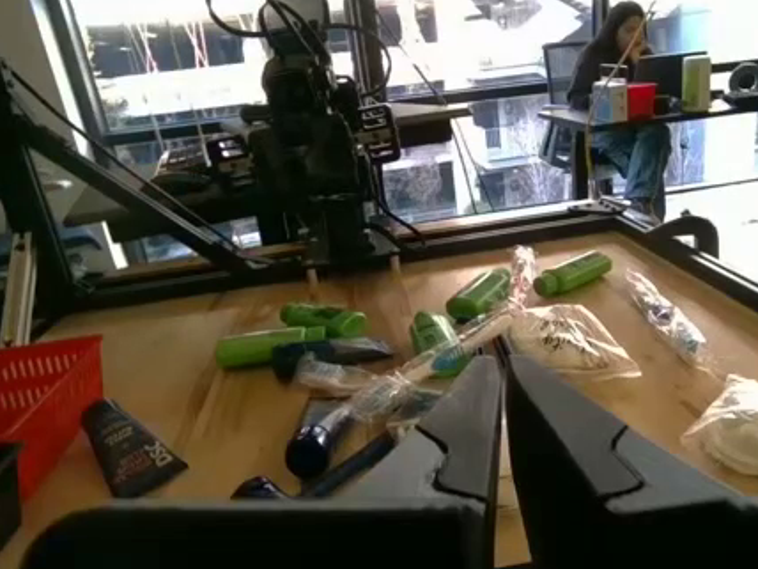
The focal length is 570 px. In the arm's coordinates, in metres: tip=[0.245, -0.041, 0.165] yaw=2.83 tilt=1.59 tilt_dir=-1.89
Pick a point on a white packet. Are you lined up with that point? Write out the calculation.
White packet: pixel (558, 332)
Spot straight below the gripper: below the image
Gap right in the image ≈ 0.059 m
Gap up in the image ≈ 0.334 m
Image right, in the arm's axes = (cos(yaw), sin(yaw)) = (cos(2.83), sin(2.83)) = (-0.952, 0.307)
Image up, in the arm's axes = (-sin(yaw), cos(yaw)) = (-0.307, -0.952)
Move = gap right × image right + gap up × image up = 0.059 × (-0.952, 0.307) + 0.334 × (-0.307, -0.952) = (-0.159, -0.300) m
Target = tip + move = (0.245, -0.041) + (-0.159, -0.300) = (0.086, -0.341) m
Distance to move = √((-0.159)² + (-0.300)²) = 0.340 m
Lined up (within 0.02 m)? 0.340 ≥ 0.02, so no
